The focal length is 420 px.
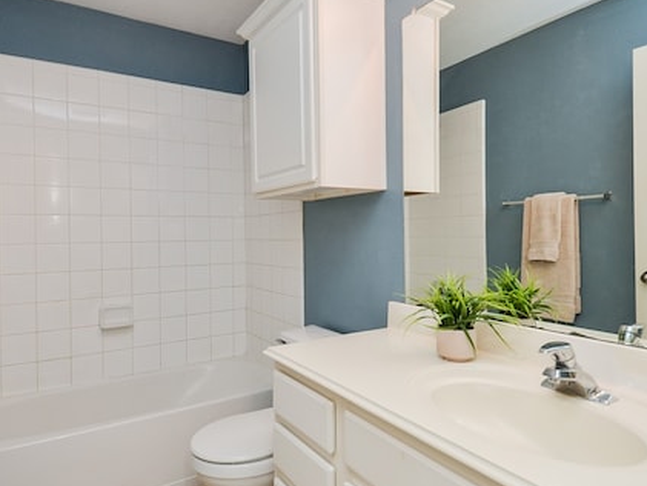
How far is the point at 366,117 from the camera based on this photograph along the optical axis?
164cm

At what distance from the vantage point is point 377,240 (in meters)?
1.76

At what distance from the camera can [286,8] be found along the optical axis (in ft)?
5.43

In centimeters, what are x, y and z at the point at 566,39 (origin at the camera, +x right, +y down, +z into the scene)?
(65, -55, 117)

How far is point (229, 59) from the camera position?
2821 millimetres

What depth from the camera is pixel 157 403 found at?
97.4 inches

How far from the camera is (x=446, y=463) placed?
75cm

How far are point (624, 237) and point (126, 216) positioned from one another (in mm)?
2383

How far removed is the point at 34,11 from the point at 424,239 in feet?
7.75

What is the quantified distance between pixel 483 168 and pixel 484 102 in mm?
211

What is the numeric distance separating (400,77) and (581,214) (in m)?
0.85

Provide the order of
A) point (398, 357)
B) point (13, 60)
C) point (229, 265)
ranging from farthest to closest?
point (229, 265) → point (13, 60) → point (398, 357)

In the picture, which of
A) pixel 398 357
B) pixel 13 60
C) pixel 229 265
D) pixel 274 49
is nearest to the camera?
pixel 398 357

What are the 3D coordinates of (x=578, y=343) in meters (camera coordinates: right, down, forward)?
(0.66, 0.26, 1.09)

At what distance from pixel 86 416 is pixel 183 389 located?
0.53 m

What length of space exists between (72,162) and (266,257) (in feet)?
3.94

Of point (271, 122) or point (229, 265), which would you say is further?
point (229, 265)

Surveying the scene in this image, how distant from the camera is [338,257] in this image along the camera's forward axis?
1.99 meters

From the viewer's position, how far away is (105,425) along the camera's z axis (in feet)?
5.94

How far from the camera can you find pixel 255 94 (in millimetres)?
1891

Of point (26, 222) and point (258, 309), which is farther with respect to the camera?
point (258, 309)

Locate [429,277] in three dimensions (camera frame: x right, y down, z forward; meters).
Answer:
(0.38, 0.13, 1.52)

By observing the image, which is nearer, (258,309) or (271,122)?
(271,122)
